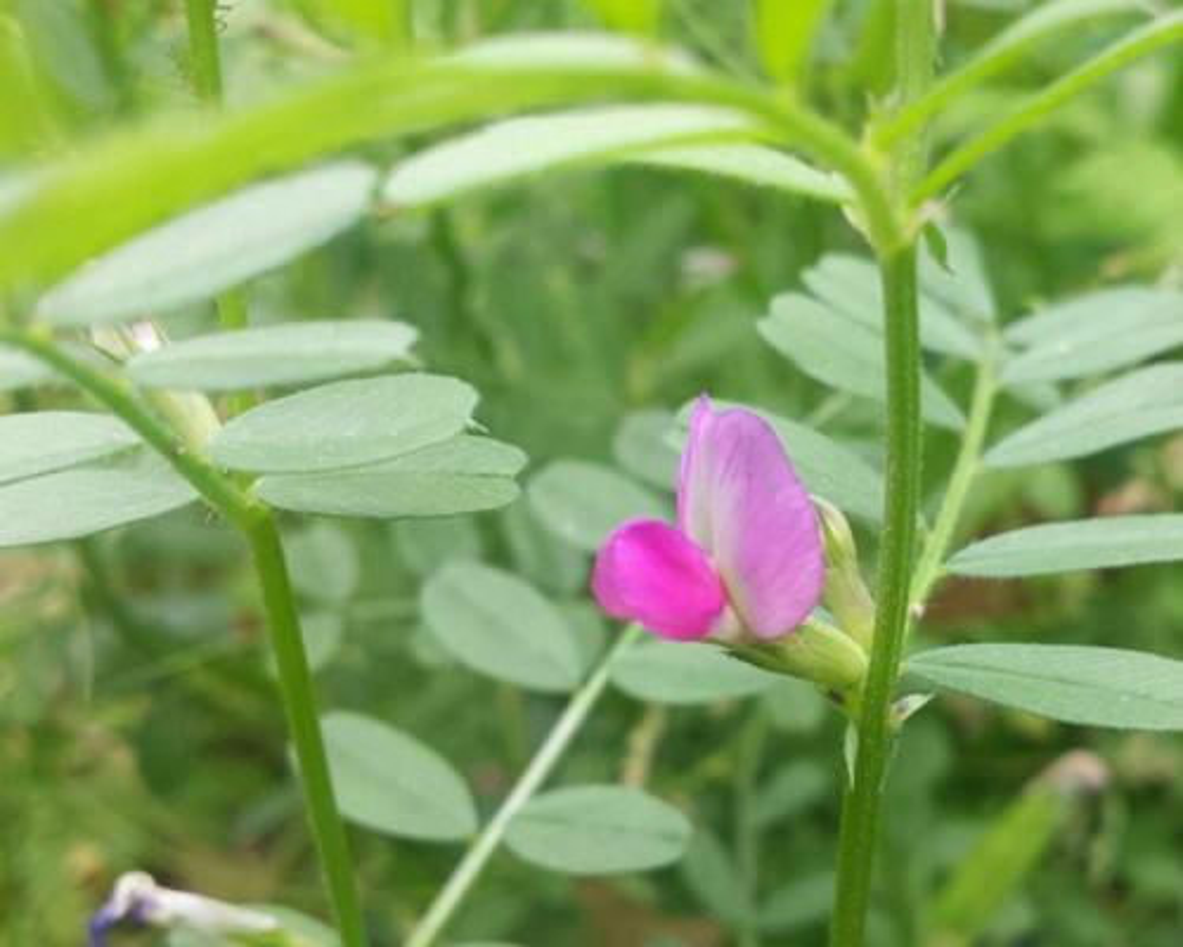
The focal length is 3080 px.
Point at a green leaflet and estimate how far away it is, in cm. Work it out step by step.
Pixel: (214, 247)
Opposite edges: (41, 318), (375, 178)
Size in the image = √((375 − 41)² + (318 − 178)²) = 362 px
True size ≈ 2.1 cm
Depth = focal length × true size ÷ size in the image = 3080 × 2.1 ÷ 362 = 17.9 cm
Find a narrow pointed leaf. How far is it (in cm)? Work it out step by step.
Pixel: (552, 147)
Opposite edges: (386, 181), (741, 114)
Size in the image = √((741 − 386)² + (181 − 114)²) = 361 px
True size ≈ 1.9 cm
Depth = focal length × true size ÷ size in the image = 3080 × 1.9 ÷ 361 = 16.2 cm
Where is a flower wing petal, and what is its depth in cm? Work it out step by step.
Pixel: (751, 519)
Opposite edges: (703, 398), (791, 628)
Size in the image = √((791 − 703)² + (628 − 398)²) = 246 px
True size ≈ 1.7 cm
Depth = focal length × true size ÷ size in the image = 3080 × 1.7 ÷ 246 = 21.3 cm
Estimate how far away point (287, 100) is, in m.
0.145
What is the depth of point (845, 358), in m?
0.263
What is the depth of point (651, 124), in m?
0.165
